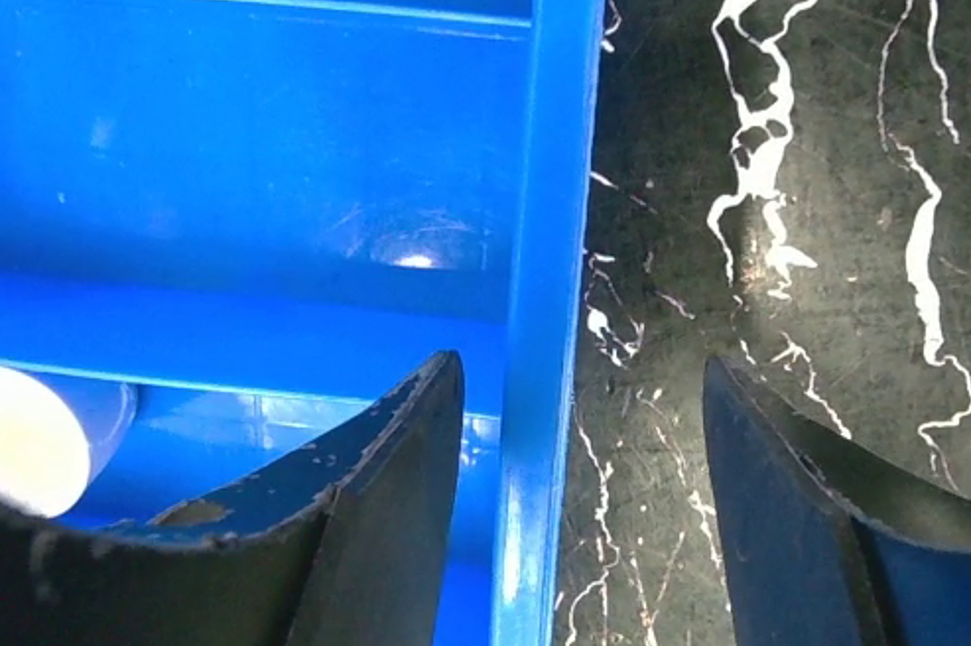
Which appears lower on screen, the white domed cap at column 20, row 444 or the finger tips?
the white domed cap at column 20, row 444
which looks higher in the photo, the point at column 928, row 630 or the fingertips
the fingertips
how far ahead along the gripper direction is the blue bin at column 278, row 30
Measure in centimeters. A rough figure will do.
10
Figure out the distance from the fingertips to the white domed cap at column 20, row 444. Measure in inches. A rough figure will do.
6
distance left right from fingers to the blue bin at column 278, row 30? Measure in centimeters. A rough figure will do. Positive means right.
-8
